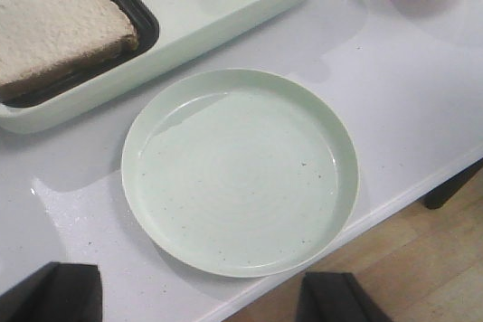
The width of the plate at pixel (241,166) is seven inches.
